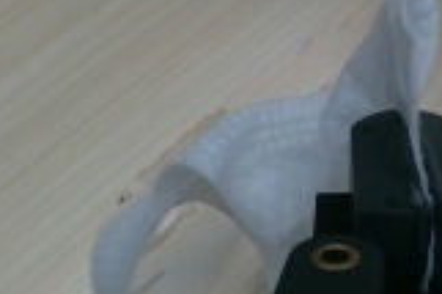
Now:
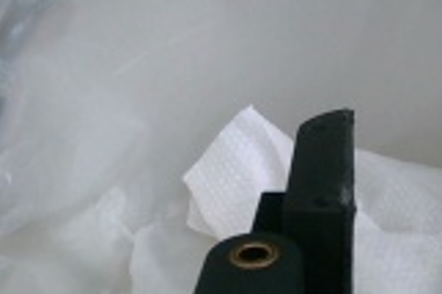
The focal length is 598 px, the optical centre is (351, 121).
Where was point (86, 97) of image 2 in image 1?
out of view
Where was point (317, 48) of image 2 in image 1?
out of view
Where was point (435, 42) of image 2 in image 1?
out of view
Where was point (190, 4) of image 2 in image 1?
out of view
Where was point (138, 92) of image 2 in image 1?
out of view
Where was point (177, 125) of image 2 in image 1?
out of view
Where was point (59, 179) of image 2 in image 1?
out of view
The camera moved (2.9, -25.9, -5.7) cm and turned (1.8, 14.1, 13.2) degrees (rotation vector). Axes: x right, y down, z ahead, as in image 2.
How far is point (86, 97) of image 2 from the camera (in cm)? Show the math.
In image 1: out of view, so can't triangulate
Depth by eye ≈ 23.2 cm
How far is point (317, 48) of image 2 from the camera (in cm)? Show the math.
In image 1: out of view, so can't triangulate
Depth by eye ≈ 26.9 cm
